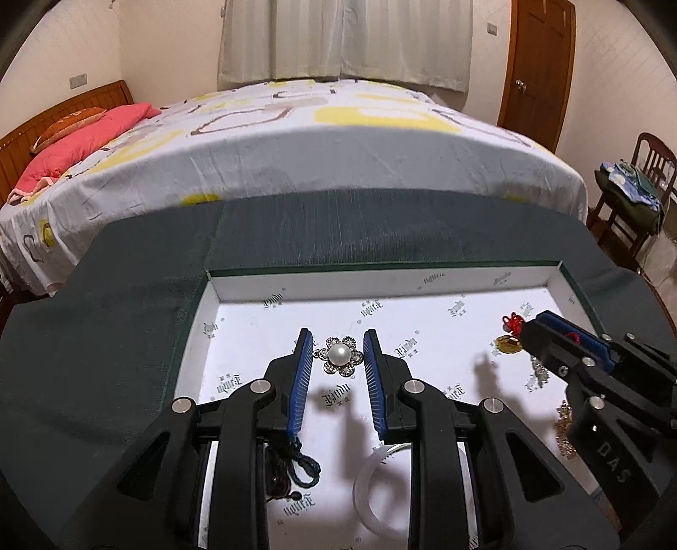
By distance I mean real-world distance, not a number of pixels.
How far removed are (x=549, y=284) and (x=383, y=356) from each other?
233mm

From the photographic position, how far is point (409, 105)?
0.567 metres

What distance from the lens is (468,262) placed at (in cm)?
19.3

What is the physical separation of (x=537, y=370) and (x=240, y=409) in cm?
20.9

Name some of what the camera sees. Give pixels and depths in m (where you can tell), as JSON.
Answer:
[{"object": "white box", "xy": [423, 279], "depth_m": 0.197}, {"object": "red cord", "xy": [510, 320]}, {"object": "pearl flower brooch", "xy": [340, 355], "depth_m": 0.119}]

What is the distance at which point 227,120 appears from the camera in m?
0.480

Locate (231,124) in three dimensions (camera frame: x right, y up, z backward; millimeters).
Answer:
(-220, 306, -440)

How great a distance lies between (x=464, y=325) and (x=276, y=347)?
14.4 cm

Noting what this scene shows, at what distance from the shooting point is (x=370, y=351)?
10.3 cm

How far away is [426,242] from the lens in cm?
28.6

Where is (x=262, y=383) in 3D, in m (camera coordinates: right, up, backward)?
(-0.025, -0.037, -0.079)

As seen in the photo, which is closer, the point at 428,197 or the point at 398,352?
the point at 398,352

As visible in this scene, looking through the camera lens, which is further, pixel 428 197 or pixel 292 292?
pixel 428 197

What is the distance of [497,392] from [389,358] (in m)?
0.117

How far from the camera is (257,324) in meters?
0.187

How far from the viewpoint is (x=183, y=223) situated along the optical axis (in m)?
0.323

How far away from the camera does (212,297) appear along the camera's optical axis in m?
0.186

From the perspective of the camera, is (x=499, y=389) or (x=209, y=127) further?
(x=209, y=127)
